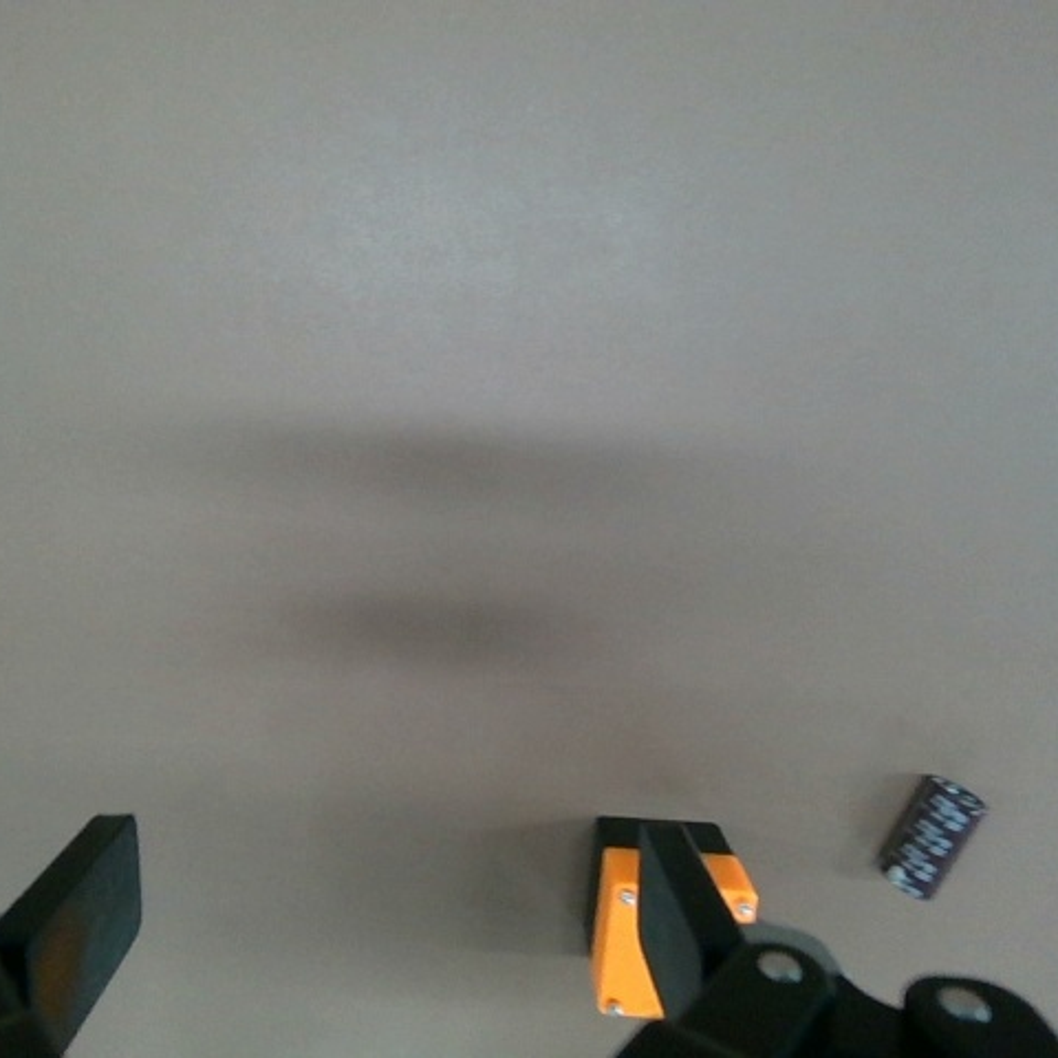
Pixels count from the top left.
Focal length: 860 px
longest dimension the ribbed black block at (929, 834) It comes to about 6.4 centimetres.
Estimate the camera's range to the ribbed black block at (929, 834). Roughly 45.8 centimetres from the viewpoint.
